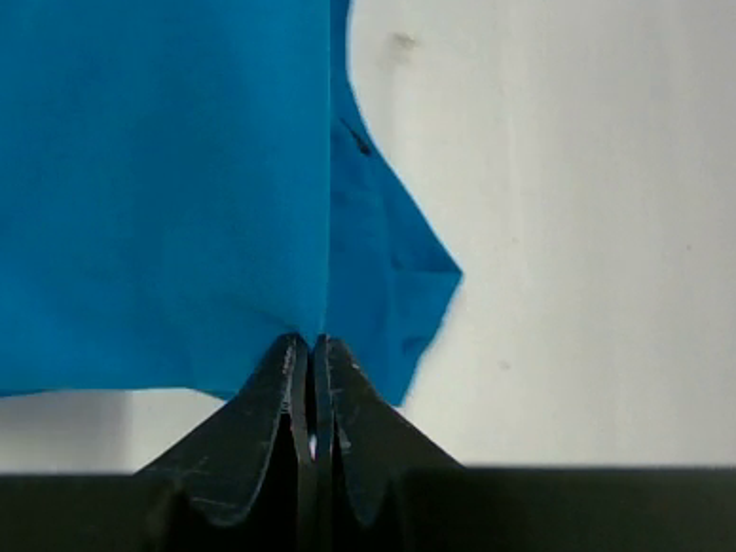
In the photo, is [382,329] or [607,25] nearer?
[382,329]

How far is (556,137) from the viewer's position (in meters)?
0.34

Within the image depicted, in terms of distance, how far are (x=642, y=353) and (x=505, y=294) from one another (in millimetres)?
72

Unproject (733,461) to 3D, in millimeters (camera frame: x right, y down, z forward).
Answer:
(163, 83, 349)

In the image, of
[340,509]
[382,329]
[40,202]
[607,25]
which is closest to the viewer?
[340,509]

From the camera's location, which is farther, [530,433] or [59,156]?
[530,433]

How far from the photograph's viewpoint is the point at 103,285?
234mm

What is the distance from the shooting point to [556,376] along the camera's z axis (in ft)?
1.05

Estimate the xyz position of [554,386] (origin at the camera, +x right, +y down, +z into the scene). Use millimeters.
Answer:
(77, 46, 320)

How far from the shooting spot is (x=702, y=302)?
0.36 metres

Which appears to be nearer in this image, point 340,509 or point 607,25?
point 340,509

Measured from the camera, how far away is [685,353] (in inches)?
13.72

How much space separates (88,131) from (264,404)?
6.61 inches

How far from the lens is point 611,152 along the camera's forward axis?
350mm

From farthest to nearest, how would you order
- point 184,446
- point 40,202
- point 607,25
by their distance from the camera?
point 607,25 > point 40,202 > point 184,446

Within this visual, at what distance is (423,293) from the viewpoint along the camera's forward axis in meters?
0.30

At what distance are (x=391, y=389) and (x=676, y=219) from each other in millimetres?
167

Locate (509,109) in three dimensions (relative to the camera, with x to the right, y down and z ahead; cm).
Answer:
(6.2, -7.3, 33.2)

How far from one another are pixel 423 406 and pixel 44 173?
16.4cm

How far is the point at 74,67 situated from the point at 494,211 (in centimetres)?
17.6

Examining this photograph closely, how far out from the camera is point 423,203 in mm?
309

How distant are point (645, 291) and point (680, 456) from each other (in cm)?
7.3

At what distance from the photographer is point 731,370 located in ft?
1.17
